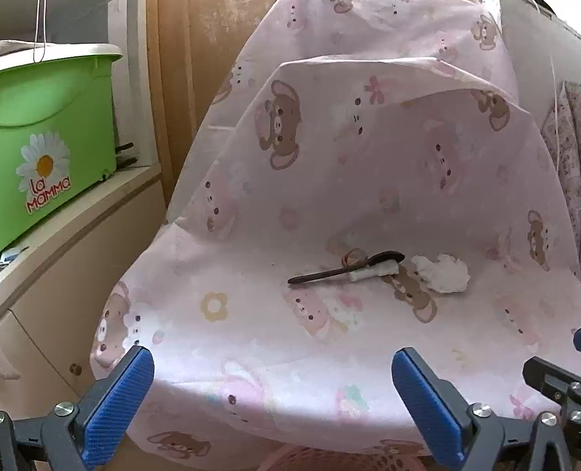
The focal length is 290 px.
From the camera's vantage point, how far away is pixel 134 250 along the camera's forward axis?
499 mm

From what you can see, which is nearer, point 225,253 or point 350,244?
point 225,253

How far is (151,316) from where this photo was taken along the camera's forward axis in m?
0.208

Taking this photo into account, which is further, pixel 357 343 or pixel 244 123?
pixel 244 123

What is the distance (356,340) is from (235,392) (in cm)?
9.6

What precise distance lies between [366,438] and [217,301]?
159 mm

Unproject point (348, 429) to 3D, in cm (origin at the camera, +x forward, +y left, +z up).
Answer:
(14.0, -3.7, -11.6)

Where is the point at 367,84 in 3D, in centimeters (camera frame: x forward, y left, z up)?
(23.6, -7.4, 14.4)

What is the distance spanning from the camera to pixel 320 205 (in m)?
0.307

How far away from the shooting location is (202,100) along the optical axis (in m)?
0.639

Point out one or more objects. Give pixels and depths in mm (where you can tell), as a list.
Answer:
- black spoon (343,271): 257 mm
- small white roll (371,273): 260 mm
- green lidded bin (10,161)
- crumpled white tissue (442,273): 248 mm

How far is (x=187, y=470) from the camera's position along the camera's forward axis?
380mm

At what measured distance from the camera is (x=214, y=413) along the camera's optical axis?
0.508ft

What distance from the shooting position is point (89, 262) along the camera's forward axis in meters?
0.374

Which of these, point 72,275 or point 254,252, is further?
point 72,275

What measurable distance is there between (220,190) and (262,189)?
1.79 inches

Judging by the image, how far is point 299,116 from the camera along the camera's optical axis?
0.940 ft

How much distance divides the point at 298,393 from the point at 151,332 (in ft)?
0.402
